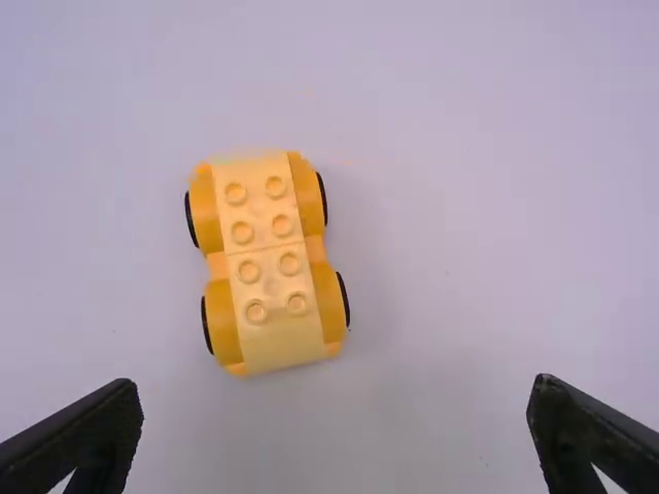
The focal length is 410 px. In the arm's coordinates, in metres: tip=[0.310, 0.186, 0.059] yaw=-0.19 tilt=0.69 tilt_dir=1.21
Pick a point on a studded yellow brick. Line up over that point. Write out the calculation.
Studded yellow brick: pixel (275, 309)
Spot straight below the gripper: (305, 373)
Offset right in the image ~ -0.014 m
Offset up in the image ~ 0.026 m
Image right, in the arm's axes = (cos(yaw), sin(yaw)) = (cos(-0.19), sin(-0.19)) = (0.982, -0.189)
Image up, in the arm's axes = (-sin(yaw), cos(yaw)) = (0.189, 0.982)
Move = offset right * image right + offset up * image up = -0.014 * (0.982, -0.189) + 0.026 * (0.189, 0.982) = (-0.009, 0.028) m
Goal = tip + move = (0.310, 0.186) + (-0.009, 0.028) = (0.301, 0.214) m
Distance to move = sqrt((-0.009)**2 + 0.028**2) = 0.029 m
Lined up to begin with (within 0.02 m)? 0.029 >= 0.02, so no
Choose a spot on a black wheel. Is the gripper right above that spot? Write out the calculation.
Black wheel: pixel (188, 211)
Spot straight below the gripper: (305, 373)
Offset right in the image ~ -0.052 m
Offset up in the image ~ 0.067 m
Image right, in the arm's axes = (cos(yaw), sin(yaw)) = (cos(-0.19), sin(-0.19)) = (0.982, -0.189)
Image up, in the arm's axes = (-sin(yaw), cos(yaw)) = (0.189, 0.982)
Move = offset right * image right + offset up * image up = -0.052 * (0.982, -0.189) + 0.067 * (0.189, 0.982) = (-0.038, 0.076) m
Goal = tip + move = (0.310, 0.186) + (-0.038, 0.076) = (0.272, 0.262) m
Distance to move = sqrt((-0.038)**2 + 0.076**2) = 0.085 m
Lined up (within 0.02 m)? 0.085 >= 0.02, so no
